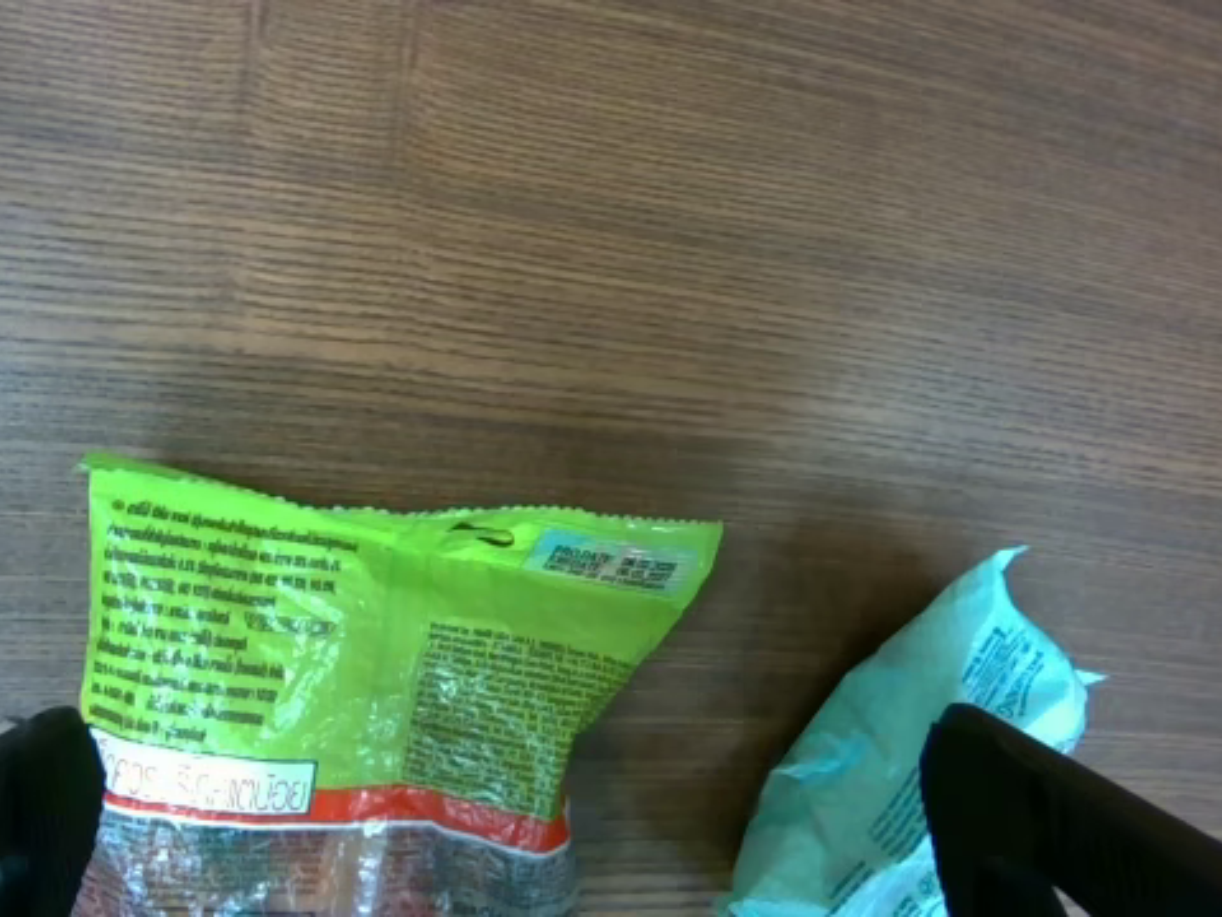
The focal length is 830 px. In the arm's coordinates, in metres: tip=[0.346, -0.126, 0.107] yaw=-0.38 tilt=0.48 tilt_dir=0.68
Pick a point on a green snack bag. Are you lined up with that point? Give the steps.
Green snack bag: at (357, 663)
Where the gripper would land: (411, 596)
Error right in the image ≈ -0.012 m
Error up in the image ≈ -0.015 m
Image right, in the arm's axes = (cos(yaw), sin(yaw)) = (cos(-0.38), sin(-0.38)) = (0.929, -0.371)
Image up, in the arm's axes = (-sin(yaw), cos(yaw)) = (0.371, 0.929)
Move = error right × image right + error up × image up = -0.012 × (0.929, -0.371) + (-0.015) × (0.371, 0.929) = (-0.017, -0.009) m
New position = tip + move = (0.346, -0.126) + (-0.017, -0.009) = (0.329, -0.135) m
Length of the move = √((-0.017)² + (-0.009)²) = 0.019 m
Lined up (within 0.02 m)? 0.019 < 0.02, so yes
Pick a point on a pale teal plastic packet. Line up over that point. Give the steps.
Pale teal plastic packet: at (838, 849)
Where the gripper would land: (411, 596)
Error right in the image ≈ 0.111 m
Error up in the image ≈ -0.072 m
Image right, in the arm's axes = (cos(yaw), sin(yaw)) = (cos(-0.38), sin(-0.38)) = (0.929, -0.371)
Image up, in the arm's axes = (-sin(yaw), cos(yaw)) = (0.371, 0.929)
Move = error right × image right + error up × image up = 0.111 × (0.929, -0.371) + (-0.072) × (0.371, 0.929) = (0.076, -0.108) m
New position = tip + move = (0.346, -0.126) + (0.076, -0.108) = (0.422, -0.234) m
Length of the move = √(0.076² + (-0.108)²) = 0.132 m
Lined up before the move (within 0.02 m)? 0.132 ≥ 0.02, so no
